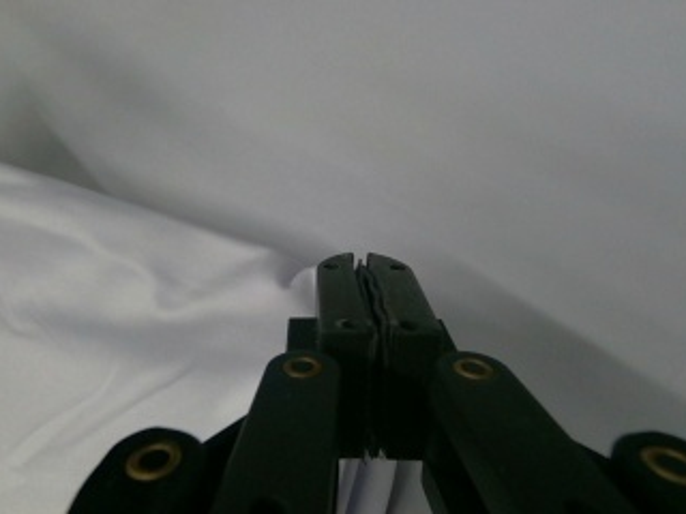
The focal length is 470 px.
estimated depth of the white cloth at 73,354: 7 inches
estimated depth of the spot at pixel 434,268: 6 inches
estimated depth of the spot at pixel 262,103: 8 inches
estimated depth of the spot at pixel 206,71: 9 inches
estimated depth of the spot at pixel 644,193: 5 inches
